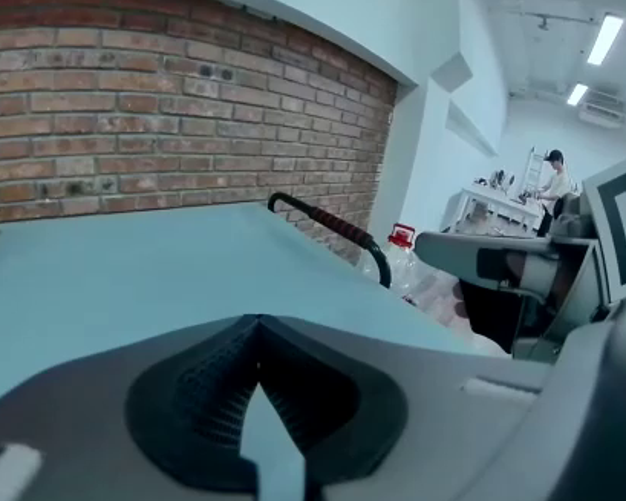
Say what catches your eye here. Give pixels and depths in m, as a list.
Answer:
- brick wall (74, 103): 0.295 m

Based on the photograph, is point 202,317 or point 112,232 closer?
point 202,317

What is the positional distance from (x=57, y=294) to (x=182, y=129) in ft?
1.770

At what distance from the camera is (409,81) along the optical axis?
103.8 cm

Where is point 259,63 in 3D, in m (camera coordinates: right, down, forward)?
(-0.149, -0.611, 0.586)

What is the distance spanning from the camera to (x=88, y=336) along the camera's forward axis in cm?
23.0

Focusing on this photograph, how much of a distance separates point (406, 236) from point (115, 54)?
1239mm

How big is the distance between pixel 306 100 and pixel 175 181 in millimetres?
596

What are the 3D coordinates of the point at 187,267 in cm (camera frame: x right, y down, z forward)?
(-25.2, 4.3, 42.9)

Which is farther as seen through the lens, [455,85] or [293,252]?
[455,85]

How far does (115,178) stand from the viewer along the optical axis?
46.7cm

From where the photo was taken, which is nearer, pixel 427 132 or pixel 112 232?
pixel 112 232

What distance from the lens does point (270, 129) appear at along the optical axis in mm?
742

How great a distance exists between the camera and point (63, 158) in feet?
1.114

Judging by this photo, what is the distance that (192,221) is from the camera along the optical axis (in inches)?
23.54

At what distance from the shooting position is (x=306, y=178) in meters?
0.982

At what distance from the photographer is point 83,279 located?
0.975 feet

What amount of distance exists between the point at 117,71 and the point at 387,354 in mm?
742
